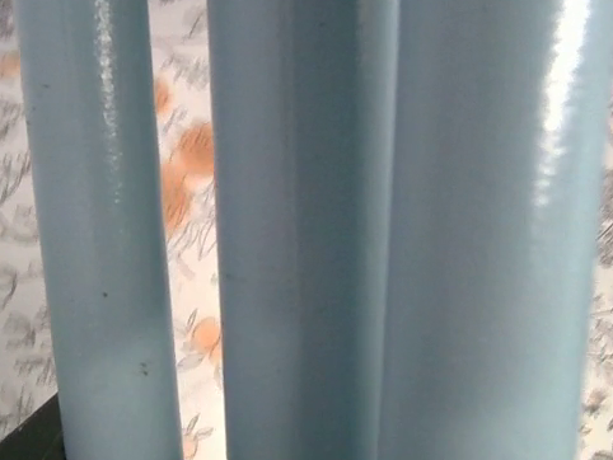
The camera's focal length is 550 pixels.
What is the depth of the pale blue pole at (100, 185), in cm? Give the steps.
True span ~ 1.4 cm
Edges: (36, 193), (158, 178)
Apparent span = sqrt((158 - 36)**2 + (193 - 178)**2) = 123 px
Depth = focal length * true span / apparent span = 550 * 1.4 / 123 = 6.3 cm
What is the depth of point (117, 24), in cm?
6.0
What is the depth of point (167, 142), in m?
0.262
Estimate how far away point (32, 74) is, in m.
0.061
